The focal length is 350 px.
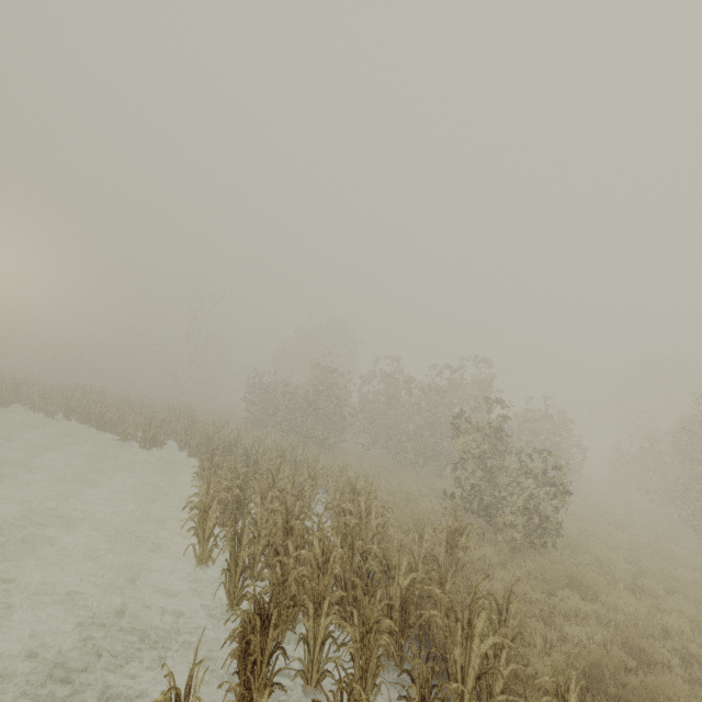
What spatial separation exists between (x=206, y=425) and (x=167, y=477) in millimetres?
4878

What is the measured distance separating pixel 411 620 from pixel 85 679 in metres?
4.55

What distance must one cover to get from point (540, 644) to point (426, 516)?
544cm

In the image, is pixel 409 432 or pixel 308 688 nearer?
pixel 308 688

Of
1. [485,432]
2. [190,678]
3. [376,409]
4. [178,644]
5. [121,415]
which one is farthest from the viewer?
[376,409]

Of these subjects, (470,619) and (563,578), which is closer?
(470,619)

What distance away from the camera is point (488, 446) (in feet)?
35.1

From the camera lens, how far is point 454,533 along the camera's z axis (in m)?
7.22

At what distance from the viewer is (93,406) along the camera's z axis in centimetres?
2027

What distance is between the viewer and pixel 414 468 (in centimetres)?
2080

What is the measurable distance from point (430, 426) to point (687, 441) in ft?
39.3

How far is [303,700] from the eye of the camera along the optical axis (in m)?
4.70

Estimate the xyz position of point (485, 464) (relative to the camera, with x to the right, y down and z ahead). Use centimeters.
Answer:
(453, 383, 1184)

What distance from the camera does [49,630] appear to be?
5.63 meters

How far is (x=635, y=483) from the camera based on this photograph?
84.5ft

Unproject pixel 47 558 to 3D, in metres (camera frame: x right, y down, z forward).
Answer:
(-6.57, 4.50, 7.60)

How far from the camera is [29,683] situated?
4.64m

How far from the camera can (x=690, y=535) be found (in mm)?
14969

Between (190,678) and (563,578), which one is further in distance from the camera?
(563,578)

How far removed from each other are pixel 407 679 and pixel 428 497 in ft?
30.3

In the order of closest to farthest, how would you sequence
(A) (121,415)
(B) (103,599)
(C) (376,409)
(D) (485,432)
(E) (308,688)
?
1. (E) (308,688)
2. (B) (103,599)
3. (D) (485,432)
4. (A) (121,415)
5. (C) (376,409)

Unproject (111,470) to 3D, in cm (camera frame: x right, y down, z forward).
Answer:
(-997, 495, 1460)
